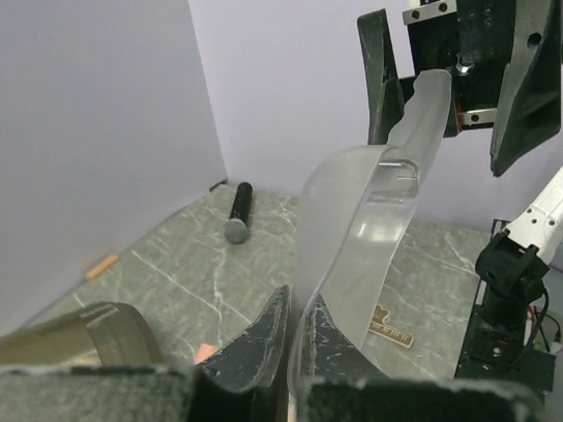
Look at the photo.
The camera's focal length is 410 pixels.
- depth from camera for the translucent plastic scoop
(A) 0.206 metres
(B) 0.144 metres
- (B)
- Estimate how far the translucent plastic scoop sits to the left or right of the gripper tips.
- Right 0.019 metres.
